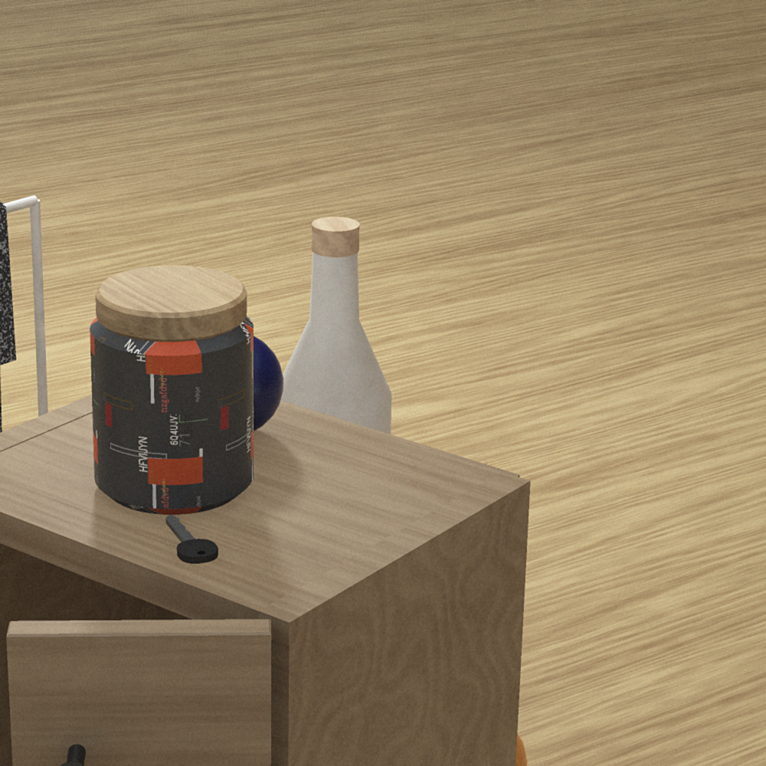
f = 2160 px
Q: Which of these two is further from the camera: the spot at pixel [328, 181], the jar at [172, 389]?
A: spot at pixel [328, 181]
Q: Where along the depth axis is the key at [191, 545], counting from the camera? (in centimetres) Leave out the unit.
A: 102.6
Q: The spot at pixel [152, 488] is how far from the camera? (in centimetres) Leave out the unit.
A: 105.3
Q: the spot at pixel [518, 237] or the spot at pixel [505, 682] nearer to camera
A: spot at pixel [505, 682]
Q: How far are the jar at [172, 389] and the key at [191, 545] from each other? (in centimetres) Leave out the unit.
A: 7.5
Q: Tell me how far into the scene the spot at pixel [22, 256] sits, measured from the camera. (in centimetres) Leave out the unit.
A: 221.4
Q: the spot at pixel [334, 443] or the spot at pixel [137, 188] nearer to camera
A: spot at pixel [334, 443]
